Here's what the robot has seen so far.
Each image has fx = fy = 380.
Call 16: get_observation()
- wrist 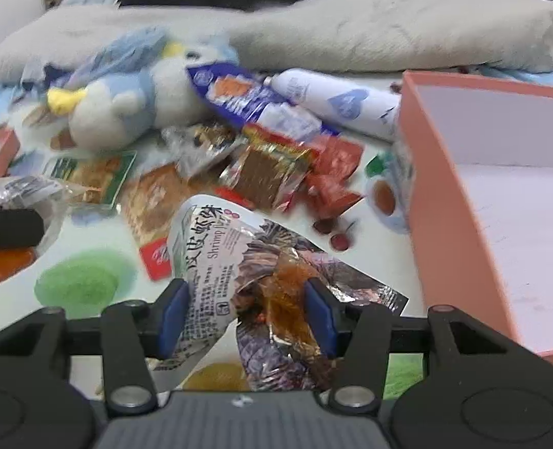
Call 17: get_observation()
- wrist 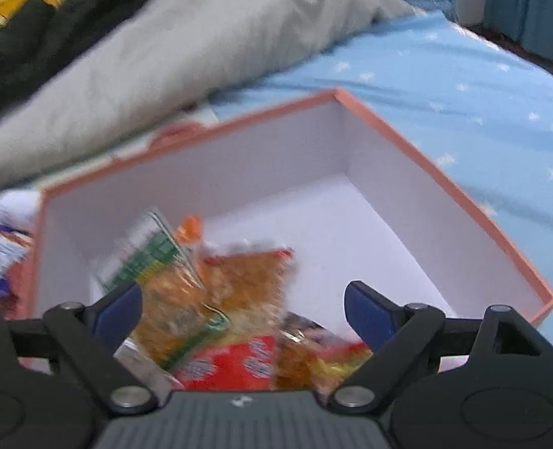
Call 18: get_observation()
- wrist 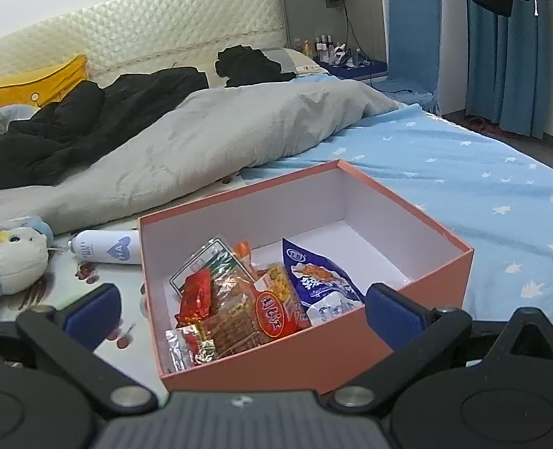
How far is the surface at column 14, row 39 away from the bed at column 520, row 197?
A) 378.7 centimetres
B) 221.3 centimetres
B
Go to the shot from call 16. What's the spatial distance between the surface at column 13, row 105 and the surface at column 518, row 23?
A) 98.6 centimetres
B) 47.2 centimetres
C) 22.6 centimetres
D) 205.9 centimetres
A
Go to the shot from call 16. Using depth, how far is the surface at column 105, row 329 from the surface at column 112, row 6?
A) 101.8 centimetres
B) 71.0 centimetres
A
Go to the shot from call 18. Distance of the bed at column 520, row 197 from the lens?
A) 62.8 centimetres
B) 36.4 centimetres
A
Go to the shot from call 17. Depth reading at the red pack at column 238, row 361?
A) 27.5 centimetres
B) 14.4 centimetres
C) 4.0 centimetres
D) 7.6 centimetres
A
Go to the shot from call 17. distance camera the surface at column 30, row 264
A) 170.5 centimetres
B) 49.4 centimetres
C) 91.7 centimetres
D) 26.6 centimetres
D
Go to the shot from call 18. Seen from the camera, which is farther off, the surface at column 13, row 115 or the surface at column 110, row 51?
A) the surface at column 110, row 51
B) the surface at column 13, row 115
A
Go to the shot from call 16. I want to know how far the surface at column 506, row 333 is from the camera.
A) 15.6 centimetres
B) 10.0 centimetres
A
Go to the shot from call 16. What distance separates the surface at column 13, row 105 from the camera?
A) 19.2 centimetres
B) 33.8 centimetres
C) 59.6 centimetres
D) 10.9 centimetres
C
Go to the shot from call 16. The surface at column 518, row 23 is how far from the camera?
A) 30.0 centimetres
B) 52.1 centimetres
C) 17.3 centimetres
B
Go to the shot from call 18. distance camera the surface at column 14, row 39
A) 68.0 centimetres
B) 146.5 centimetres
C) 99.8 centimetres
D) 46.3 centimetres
B
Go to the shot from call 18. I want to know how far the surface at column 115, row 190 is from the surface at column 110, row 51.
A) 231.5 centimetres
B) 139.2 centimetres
B
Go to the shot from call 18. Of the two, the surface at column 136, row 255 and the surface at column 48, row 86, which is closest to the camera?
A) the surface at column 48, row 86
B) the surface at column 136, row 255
B
